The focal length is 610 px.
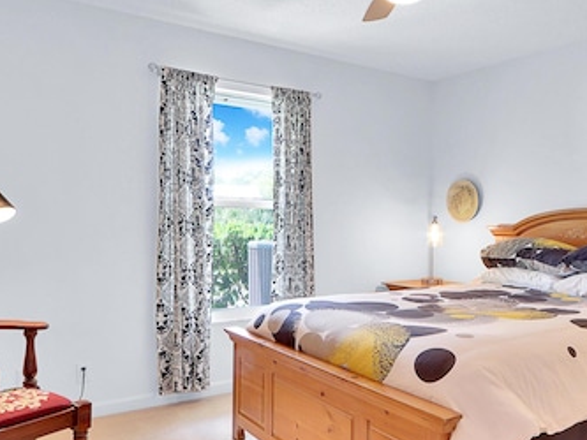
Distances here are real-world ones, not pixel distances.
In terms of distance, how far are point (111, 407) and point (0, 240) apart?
128cm

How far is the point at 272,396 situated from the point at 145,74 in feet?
7.73

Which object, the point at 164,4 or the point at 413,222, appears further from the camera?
the point at 413,222

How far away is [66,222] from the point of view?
4.14 metres

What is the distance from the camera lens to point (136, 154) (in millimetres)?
4346

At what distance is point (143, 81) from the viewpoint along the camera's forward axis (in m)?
4.35

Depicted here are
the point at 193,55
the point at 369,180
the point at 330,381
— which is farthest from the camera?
the point at 369,180

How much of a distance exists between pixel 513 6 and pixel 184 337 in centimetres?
314

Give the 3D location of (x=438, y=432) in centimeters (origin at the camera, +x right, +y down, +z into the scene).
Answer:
(52, 75, 218)

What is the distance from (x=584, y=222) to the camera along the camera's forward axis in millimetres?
4223

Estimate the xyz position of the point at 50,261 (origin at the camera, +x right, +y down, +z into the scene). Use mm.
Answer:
(-1473, 243, 4094)

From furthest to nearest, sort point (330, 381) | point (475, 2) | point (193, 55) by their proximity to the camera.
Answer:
point (193, 55) → point (475, 2) → point (330, 381)

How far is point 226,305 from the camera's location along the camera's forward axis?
495cm

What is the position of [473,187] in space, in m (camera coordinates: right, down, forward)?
(1.60, -0.29, 5.26)

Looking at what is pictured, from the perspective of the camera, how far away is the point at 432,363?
237 centimetres

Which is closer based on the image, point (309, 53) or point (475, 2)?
point (475, 2)

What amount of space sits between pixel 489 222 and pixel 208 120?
98.3 inches

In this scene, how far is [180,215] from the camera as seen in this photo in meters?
4.41

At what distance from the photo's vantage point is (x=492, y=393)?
2.22 m

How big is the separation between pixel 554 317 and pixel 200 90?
286 cm

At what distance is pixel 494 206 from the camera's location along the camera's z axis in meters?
5.09

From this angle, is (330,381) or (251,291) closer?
(330,381)

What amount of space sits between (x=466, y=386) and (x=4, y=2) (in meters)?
3.48
